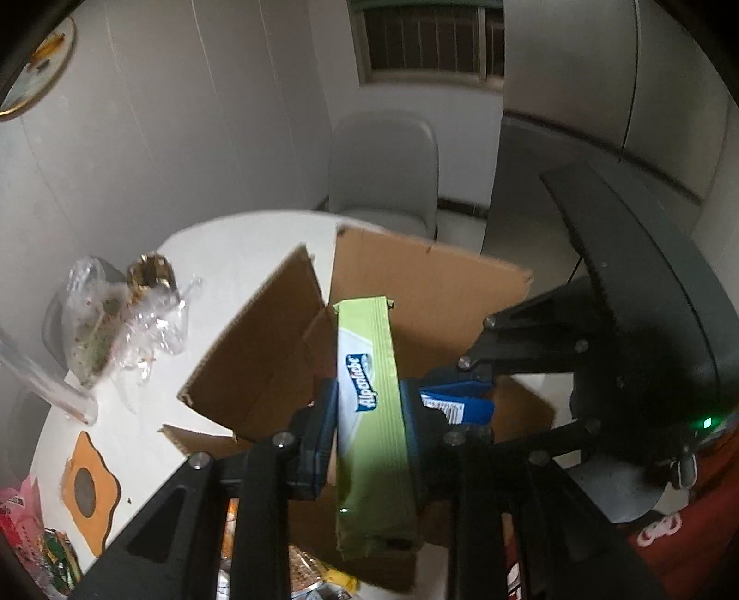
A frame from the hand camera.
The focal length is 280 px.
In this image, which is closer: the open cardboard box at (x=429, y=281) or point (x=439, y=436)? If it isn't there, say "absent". point (x=439, y=436)
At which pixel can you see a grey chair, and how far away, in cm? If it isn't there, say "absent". (x=383, y=166), 90.5 cm
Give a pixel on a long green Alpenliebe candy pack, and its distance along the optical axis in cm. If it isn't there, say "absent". (x=372, y=410), 10.0 cm
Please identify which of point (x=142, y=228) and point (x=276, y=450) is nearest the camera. point (x=276, y=450)
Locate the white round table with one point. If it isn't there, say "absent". (x=240, y=240)
